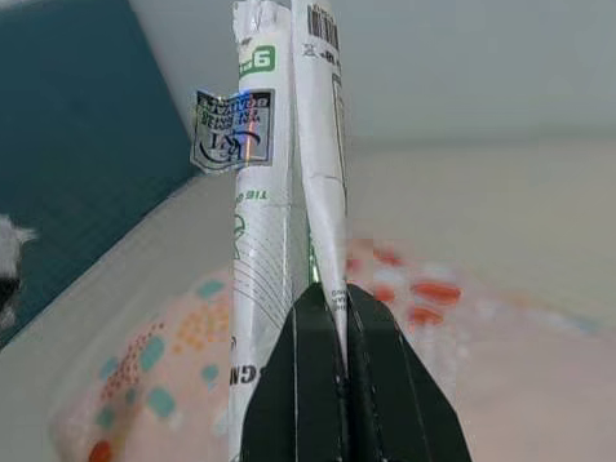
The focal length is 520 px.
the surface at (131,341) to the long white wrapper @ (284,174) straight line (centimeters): 39.4
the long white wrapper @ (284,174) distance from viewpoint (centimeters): 13.1
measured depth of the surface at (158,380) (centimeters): 40.8
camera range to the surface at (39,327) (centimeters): 89.6
